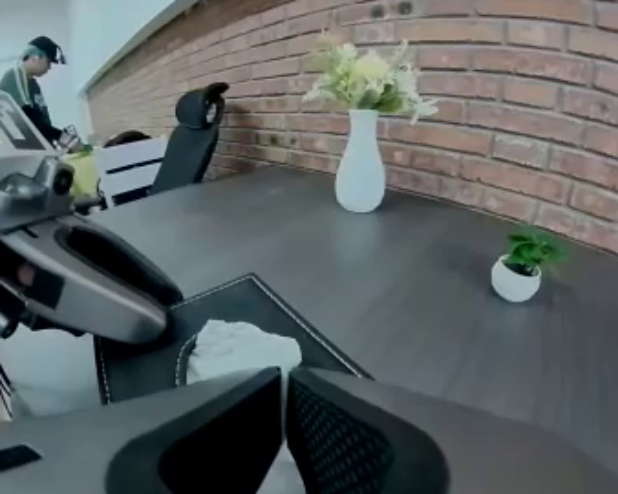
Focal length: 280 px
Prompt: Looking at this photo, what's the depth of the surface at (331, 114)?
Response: approximately 741 mm

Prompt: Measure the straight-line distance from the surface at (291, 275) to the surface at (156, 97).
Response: approximately 1687 mm

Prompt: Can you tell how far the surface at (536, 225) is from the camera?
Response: approximately 508 mm

